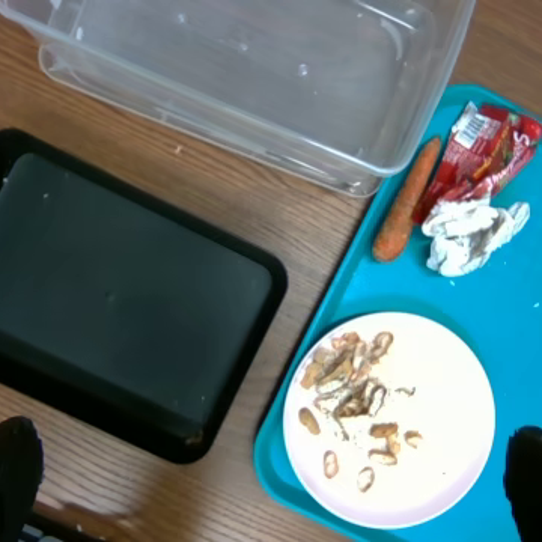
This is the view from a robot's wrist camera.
Query: In the camera image, which side of the red wrapper at column 490, row 151, left or right, is the one nearer the gripper? Answer in JSON.
Result: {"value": "left"}
Query: To push the plate at column 419, row 487 off the nearer of the photo's left and right edges, which side of it do I poke, left or right? Answer in JSON.
Result: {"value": "left"}
Query: One statement says the red wrapper at column 490, row 151 is right of the image centre; another says it is left. Which should be rejected, the second or the first? Answer in JSON.
Result: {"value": "the second"}
